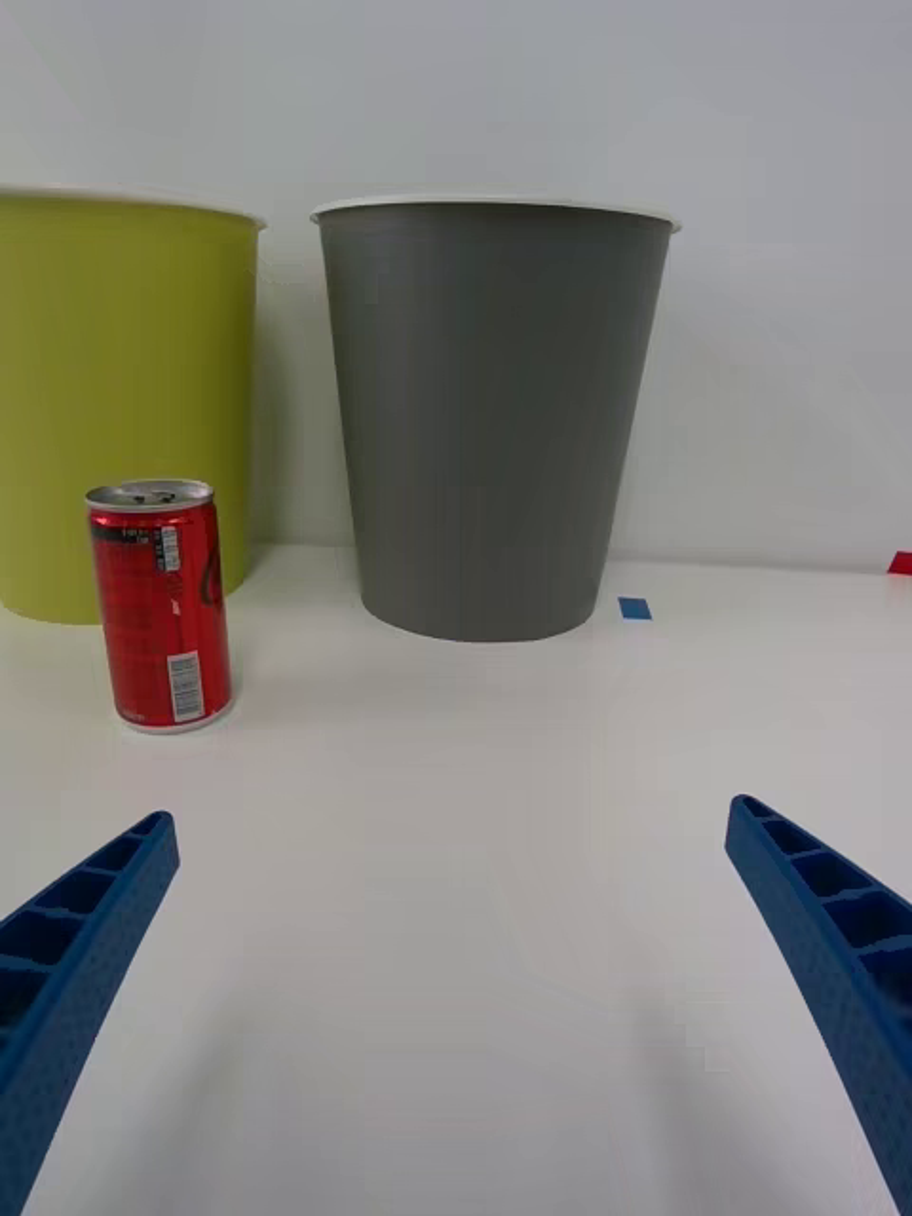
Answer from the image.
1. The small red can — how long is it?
0.111 meters.
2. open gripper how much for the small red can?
0.049 meters.
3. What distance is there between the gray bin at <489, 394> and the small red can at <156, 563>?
0.180 meters.
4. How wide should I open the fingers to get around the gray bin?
0.164 meters.
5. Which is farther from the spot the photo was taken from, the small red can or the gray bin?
The gray bin.
